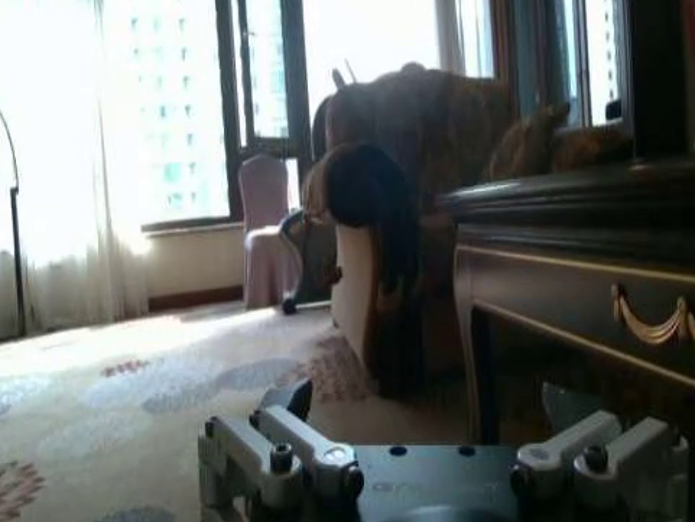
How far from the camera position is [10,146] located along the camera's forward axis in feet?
11.900

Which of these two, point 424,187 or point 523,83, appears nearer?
point 424,187

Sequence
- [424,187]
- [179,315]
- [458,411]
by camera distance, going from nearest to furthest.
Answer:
[458,411] → [424,187] → [179,315]

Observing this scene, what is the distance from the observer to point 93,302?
3771 millimetres

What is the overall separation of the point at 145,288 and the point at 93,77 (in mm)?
1271

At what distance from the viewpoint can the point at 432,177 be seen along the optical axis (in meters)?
2.143

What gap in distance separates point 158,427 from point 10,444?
18.91 inches

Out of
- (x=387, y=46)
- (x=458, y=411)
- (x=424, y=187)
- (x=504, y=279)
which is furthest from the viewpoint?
(x=387, y=46)

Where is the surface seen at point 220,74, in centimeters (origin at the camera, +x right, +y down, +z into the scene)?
(-108.1, -120.5, 412.1)

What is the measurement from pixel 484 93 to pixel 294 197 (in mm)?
2242

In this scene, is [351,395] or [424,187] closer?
[351,395]

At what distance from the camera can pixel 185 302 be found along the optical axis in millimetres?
3985

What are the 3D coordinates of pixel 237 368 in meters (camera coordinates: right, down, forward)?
(-0.480, 0.354, 2.156)

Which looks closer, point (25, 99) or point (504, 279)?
point (504, 279)

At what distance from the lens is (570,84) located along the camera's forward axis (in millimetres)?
3523

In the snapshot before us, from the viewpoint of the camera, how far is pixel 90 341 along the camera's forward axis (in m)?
3.123

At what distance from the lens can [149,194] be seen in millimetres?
4066

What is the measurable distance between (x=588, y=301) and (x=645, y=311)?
11.5cm

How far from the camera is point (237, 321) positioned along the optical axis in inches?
123.32

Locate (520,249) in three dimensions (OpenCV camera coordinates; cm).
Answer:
(33.6, -1.7, 87.6)

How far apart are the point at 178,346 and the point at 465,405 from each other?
1793mm

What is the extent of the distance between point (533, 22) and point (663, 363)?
3843 mm

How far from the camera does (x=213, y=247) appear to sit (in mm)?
4005
